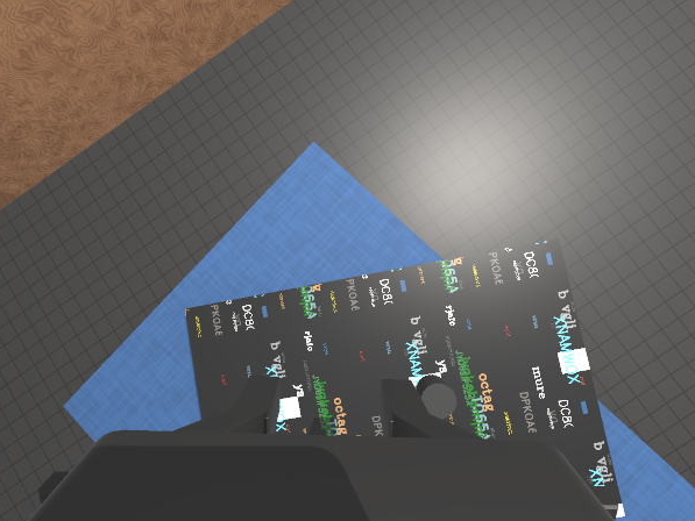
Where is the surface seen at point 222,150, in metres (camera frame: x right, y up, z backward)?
(-0.081, 0.070, -0.245)

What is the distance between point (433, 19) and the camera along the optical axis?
0.24m

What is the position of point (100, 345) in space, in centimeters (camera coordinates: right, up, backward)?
(-15.7, -5.4, -23.9)

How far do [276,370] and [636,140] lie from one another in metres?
0.25

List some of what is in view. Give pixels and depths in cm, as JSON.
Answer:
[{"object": "cap", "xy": [437, 395], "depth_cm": 19.9}, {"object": "book", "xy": [416, 333], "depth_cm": 22.1}]

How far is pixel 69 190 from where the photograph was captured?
0.25 metres

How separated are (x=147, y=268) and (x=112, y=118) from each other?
0.50 metres

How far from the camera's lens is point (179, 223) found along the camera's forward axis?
0.24 metres

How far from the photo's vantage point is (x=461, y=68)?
0.24m

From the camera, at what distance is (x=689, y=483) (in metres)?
0.22

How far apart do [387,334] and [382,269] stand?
3.9 centimetres

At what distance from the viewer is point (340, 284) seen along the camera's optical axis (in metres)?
0.22

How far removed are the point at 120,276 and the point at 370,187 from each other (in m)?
0.17

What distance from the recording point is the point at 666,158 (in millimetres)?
233

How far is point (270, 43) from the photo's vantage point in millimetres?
248
